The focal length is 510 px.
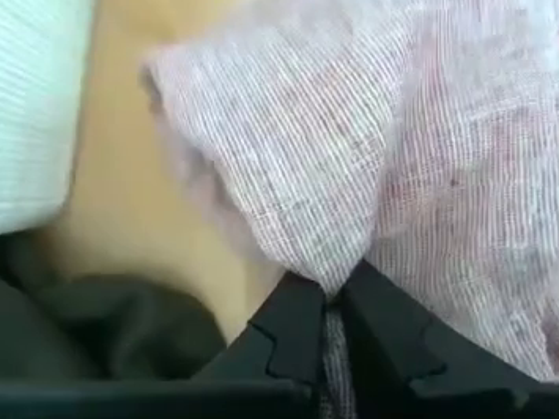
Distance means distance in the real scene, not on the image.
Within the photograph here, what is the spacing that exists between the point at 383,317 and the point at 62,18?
0.765 feet

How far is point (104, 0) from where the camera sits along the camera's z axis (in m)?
0.273

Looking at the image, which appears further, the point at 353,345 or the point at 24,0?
the point at 24,0

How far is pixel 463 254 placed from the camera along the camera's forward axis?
0.108m

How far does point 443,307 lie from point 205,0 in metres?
0.220

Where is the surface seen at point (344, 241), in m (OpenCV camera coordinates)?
(0.012, 0.006, 0.093)

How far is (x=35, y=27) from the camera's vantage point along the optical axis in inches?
8.71

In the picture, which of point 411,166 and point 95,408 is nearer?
point 95,408

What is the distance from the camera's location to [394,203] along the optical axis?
0.109 metres

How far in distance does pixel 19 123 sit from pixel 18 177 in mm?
24

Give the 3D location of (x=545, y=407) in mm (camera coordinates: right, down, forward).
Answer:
(18, 13, 35)

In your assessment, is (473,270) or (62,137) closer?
(473,270)

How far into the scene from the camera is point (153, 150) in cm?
26.9

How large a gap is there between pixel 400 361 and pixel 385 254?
0.160ft

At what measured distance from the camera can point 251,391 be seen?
36mm

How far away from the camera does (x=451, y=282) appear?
109mm

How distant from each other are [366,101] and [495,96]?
0.032m

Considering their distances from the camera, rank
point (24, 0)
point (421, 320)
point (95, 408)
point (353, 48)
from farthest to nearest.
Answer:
point (24, 0)
point (353, 48)
point (421, 320)
point (95, 408)

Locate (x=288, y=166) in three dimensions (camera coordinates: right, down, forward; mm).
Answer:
(2, -8, 95)

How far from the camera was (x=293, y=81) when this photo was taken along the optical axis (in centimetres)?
10.0

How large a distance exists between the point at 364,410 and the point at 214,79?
0.220 ft

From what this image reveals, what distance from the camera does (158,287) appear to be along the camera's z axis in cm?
25.2

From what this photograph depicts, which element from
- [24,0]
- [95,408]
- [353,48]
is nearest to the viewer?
[95,408]
